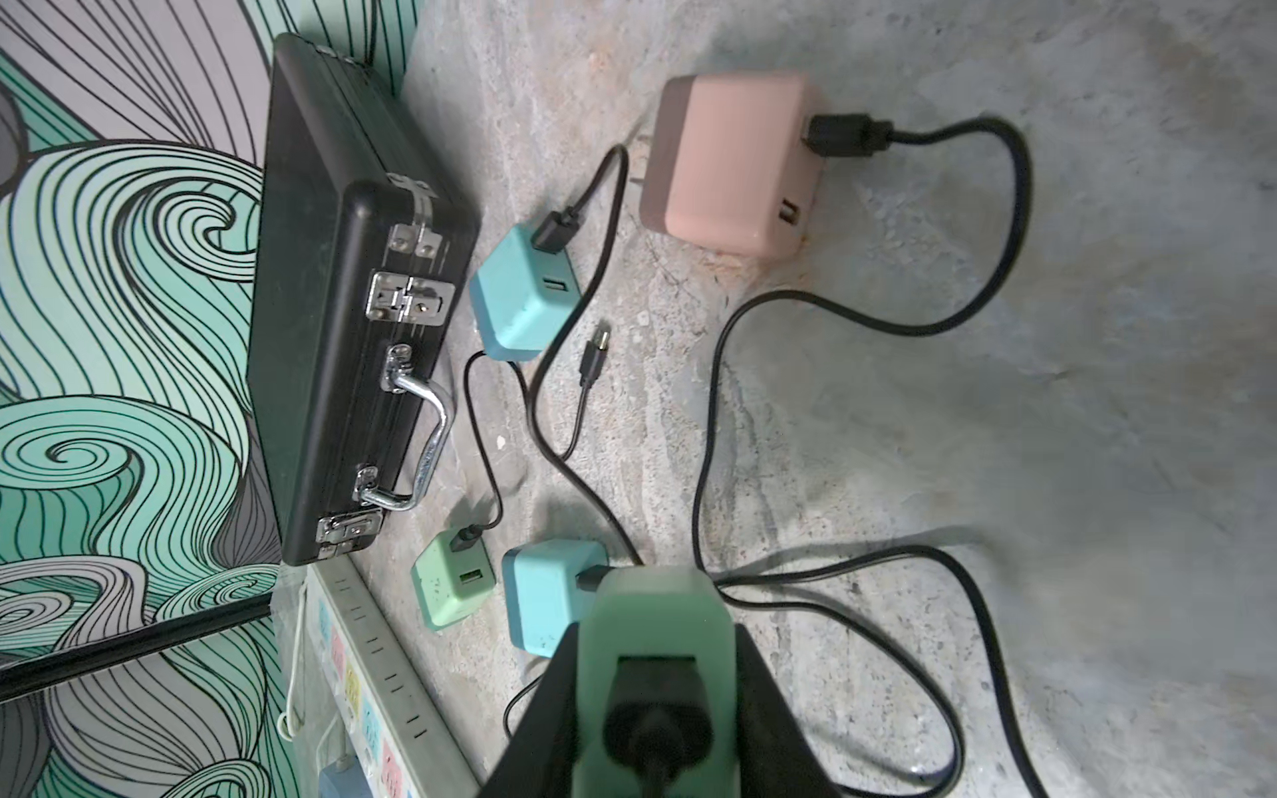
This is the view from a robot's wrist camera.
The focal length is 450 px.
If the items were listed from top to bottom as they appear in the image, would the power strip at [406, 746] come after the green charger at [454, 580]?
yes
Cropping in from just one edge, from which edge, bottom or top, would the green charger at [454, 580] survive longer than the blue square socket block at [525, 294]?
top
